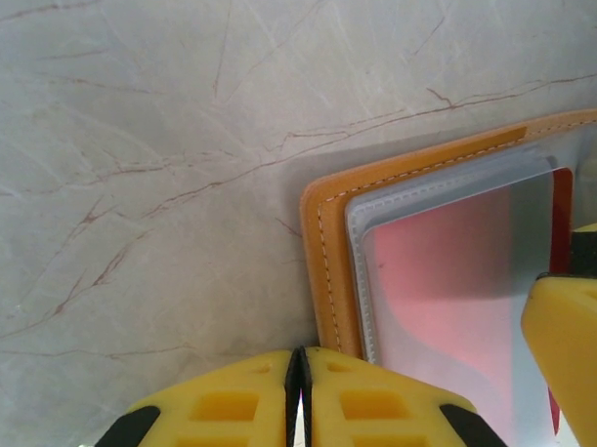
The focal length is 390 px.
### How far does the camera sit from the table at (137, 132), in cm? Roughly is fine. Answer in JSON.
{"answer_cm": 6}

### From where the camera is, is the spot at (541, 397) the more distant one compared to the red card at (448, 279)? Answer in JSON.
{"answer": true}

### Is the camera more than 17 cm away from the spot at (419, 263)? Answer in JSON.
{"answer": false}

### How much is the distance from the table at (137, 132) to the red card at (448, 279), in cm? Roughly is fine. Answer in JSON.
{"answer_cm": 7}

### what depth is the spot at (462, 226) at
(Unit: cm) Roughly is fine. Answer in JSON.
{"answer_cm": 9}

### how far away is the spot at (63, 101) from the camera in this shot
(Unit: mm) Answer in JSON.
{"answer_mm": 60}

